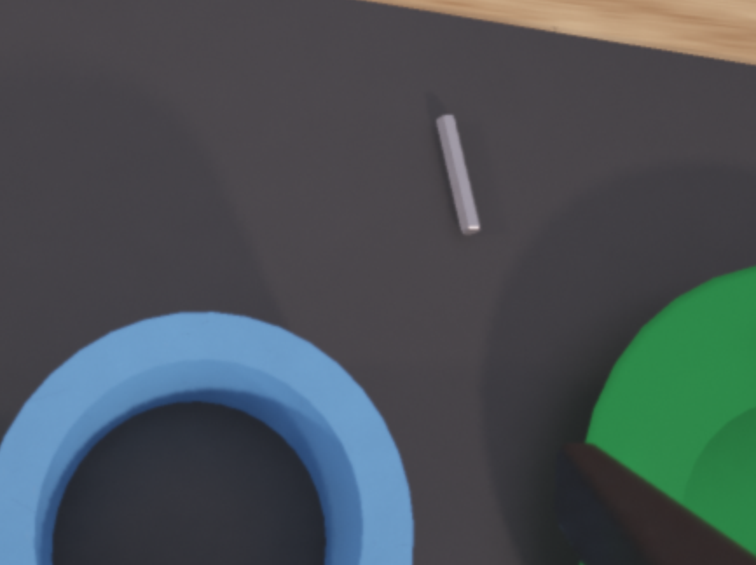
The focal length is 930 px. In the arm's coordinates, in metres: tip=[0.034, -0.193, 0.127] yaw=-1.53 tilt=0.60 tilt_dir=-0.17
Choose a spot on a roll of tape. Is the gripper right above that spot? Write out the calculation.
Roll of tape: pixel (205, 374)
Spot straight below the gripper: (191, 546)
Error right in the picture ≈ 0.001 m
Error up in the picture ≈ 0.040 m
Picture right, in the arm's axes = (cos(yaw), sin(yaw)) = (cos(-1.53), sin(-1.53)) = (0.041, -0.999)
Picture up, in the arm's axes = (-sin(yaw), cos(yaw)) = (0.999, 0.041)
Move = error right × picture right + error up × picture up = 0.001 × (0.041, -0.999) + 0.040 × (0.999, 0.041) = (0.040, 0.001) m
Target = tip + move = (0.034, -0.193) + (0.040, 0.001) = (0.074, -0.192) m
Distance to move = √(0.040² + 0.001²) = 0.040 m
Lined up (within 0.02 m)? 0.040 ≥ 0.02, so no
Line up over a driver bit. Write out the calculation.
Driver bit: pixel (458, 175)
Spot straight below the gripper: (191, 546)
Error right in the picture ≈ 0.085 m
Error up in the picture ≈ 0.118 m
Picture right, in the arm's axes = (cos(yaw), sin(yaw)) = (cos(-1.53), sin(-1.53)) = (0.041, -0.999)
Picture up, in the arm's axes = (-sin(yaw), cos(yaw)) = (0.999, 0.041)
Move = error right × picture right + error up × picture up = 0.085 × (0.041, -0.999) + 0.118 × (0.999, 0.041) = (0.121, -0.080) m
Target = tip + move = (0.034, -0.193) + (0.121, -0.080) = (0.155, -0.273) m
Distance to move = √(0.121² + (-0.080)²) = 0.145 m
Lined up before the move (within 0.02 m)? 0.145 ≥ 0.02, so no
